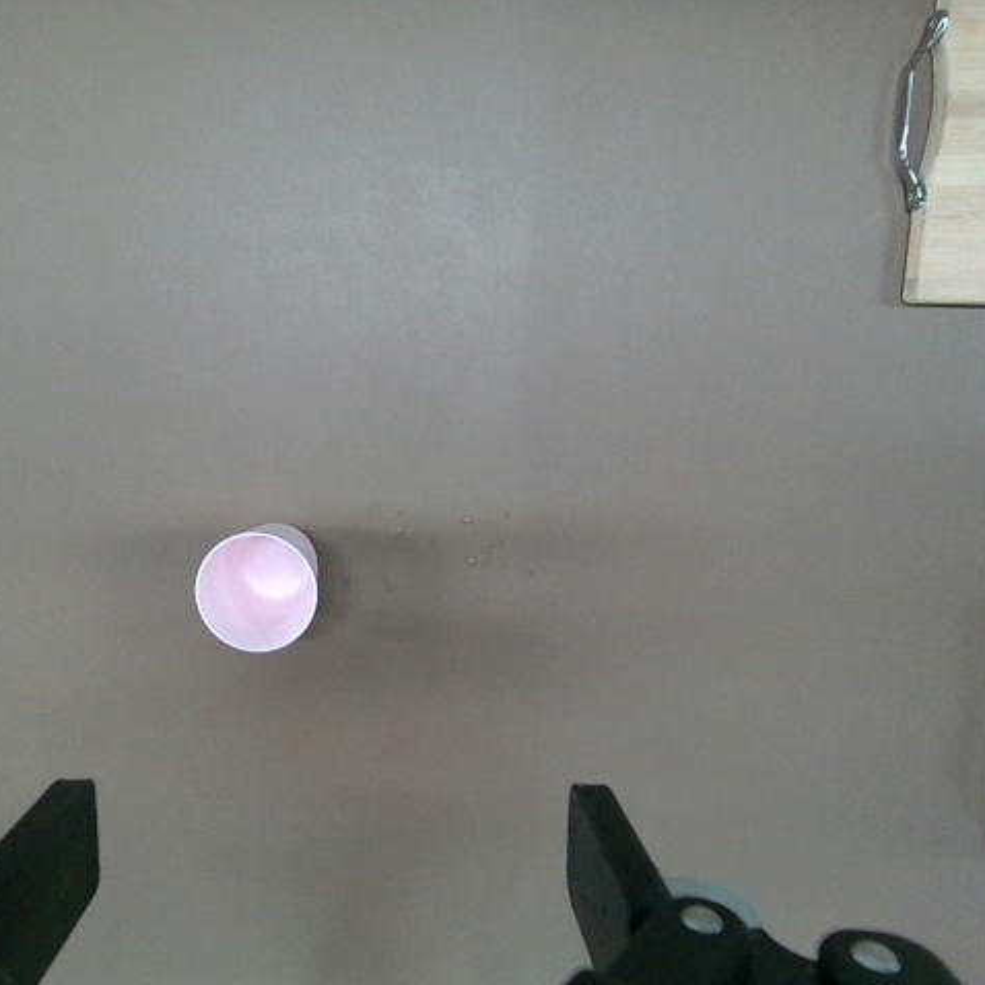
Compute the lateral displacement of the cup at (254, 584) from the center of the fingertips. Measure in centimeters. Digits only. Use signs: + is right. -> -8.5
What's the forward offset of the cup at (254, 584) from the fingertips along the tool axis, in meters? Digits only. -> 0.400
